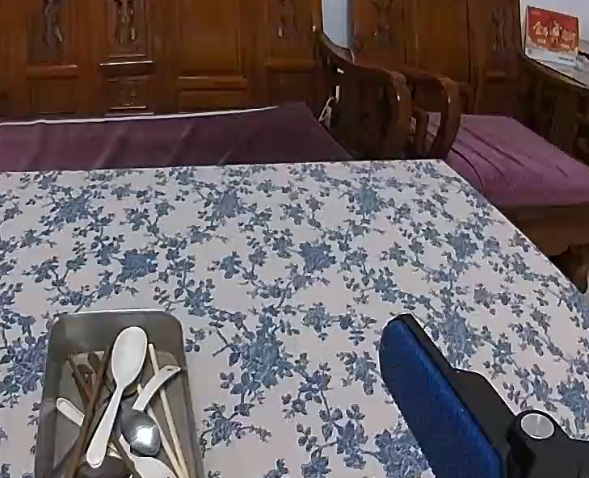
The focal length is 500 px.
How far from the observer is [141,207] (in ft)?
2.33

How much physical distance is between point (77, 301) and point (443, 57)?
57.79 inches

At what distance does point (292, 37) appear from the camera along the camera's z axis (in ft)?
4.66

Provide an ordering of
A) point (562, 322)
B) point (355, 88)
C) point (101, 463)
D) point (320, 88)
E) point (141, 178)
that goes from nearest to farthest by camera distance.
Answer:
point (101, 463) < point (562, 322) < point (141, 178) < point (355, 88) < point (320, 88)

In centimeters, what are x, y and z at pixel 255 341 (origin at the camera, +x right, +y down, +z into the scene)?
(-3.8, 10.8, 51.5)

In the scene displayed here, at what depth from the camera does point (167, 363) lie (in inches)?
18.50

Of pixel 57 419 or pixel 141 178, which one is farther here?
pixel 141 178

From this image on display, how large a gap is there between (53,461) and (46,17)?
130.0 cm

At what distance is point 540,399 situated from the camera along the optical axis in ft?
1.56

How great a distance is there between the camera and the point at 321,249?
0.68 m

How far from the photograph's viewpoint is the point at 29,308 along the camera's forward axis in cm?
49.8

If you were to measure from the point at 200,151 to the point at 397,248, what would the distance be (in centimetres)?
64.0

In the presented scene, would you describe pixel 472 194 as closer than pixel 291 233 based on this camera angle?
No

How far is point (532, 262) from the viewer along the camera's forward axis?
700 mm

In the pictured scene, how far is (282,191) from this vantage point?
31.59 inches

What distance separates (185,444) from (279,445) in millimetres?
81

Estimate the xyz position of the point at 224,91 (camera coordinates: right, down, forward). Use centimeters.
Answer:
(-20.1, -43.5, 141.4)

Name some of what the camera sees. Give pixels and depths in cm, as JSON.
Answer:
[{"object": "bench", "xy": [182, 143], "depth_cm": 119.9}, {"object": "blue floral cloth", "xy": [343, 400], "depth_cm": 46.3}]
